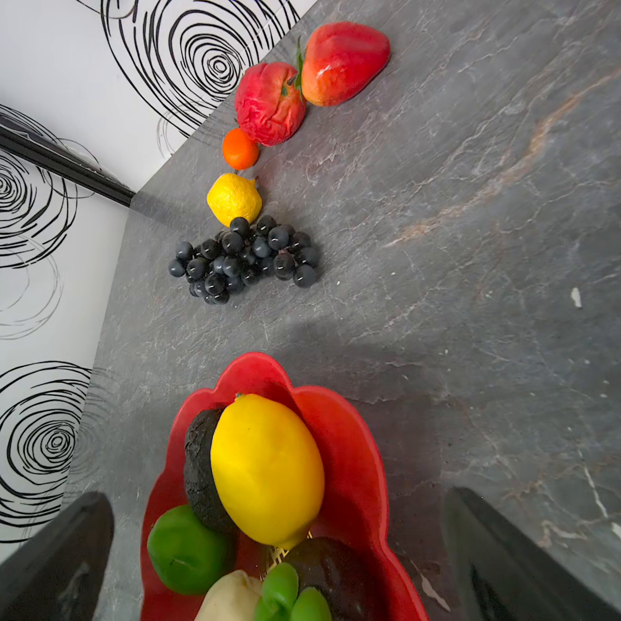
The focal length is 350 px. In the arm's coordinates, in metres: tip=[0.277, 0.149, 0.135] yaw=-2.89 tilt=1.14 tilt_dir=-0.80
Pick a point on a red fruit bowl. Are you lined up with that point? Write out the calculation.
Red fruit bowl: at (357, 490)
Where the gripper would land, going straight down: (467, 500)
Gap right in the picture ≈ -0.058 m
Gap up in the picture ≈ 0.004 m
Picture right, in the arm's axes = (cos(yaw), sin(yaw)) = (cos(-2.89), sin(-2.89)) = (-0.969, -0.249)
Picture up, in the arm's axes = (-sin(yaw), cos(yaw)) = (0.249, -0.969)
Move = gap right * picture right + gap up * picture up = -0.058 * (-0.969, -0.249) + 0.004 * (0.249, -0.969) = (0.057, 0.011) m
New position = tip + move = (0.277, 0.149) + (0.057, 0.011) = (0.334, 0.160) m
Length of the move = sqrt(0.057^2 + 0.011^2) = 0.058 m
Lined up (within 0.02 m)? 0.058 >= 0.02, so no
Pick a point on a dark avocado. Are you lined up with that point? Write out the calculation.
Dark avocado: at (329, 565)
Where the gripper would land, going straight down: (467, 500)
Gap right in the picture ≈ -0.056 m
Gap up in the picture ≈ -0.028 m
Picture right, in the arm's axes = (cos(yaw), sin(yaw)) = (cos(-2.89), sin(-2.89)) = (-0.969, -0.249)
Picture up, in the arm's axes = (-sin(yaw), cos(yaw)) = (0.249, -0.969)
Move = gap right * picture right + gap up * picture up = -0.056 * (-0.969, -0.249) + (-0.028) * (0.249, -0.969) = (0.047, 0.041) m
New position = tip + move = (0.277, 0.149) + (0.047, 0.041) = (0.324, 0.190) m
Length of the move = sqrt(0.047^2 + 0.041^2) = 0.062 m
Lined up (within 0.02 m)? 0.062 >= 0.02, so no
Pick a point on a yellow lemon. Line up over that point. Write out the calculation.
Yellow lemon: at (267, 467)
Where the gripper would land, going straight down: (467, 500)
Gap right in the picture ≈ -0.087 m
Gap up in the picture ≈ 0.015 m
Picture right, in the arm's axes = (cos(yaw), sin(yaw)) = (cos(-2.89), sin(-2.89)) = (-0.969, -0.249)
Picture up, in the arm's axes = (-sin(yaw), cos(yaw)) = (0.249, -0.969)
Move = gap right * picture right + gap up * picture up = -0.087 * (-0.969, -0.249) + 0.015 * (0.249, -0.969) = (0.088, 0.007) m
New position = tip + move = (0.277, 0.149) + (0.088, 0.007) = (0.365, 0.156) m
Length of the move = sqrt(0.088^2 + 0.007^2) = 0.088 m
Lined up before the move (within 0.02 m)? 0.088 >= 0.02, so no
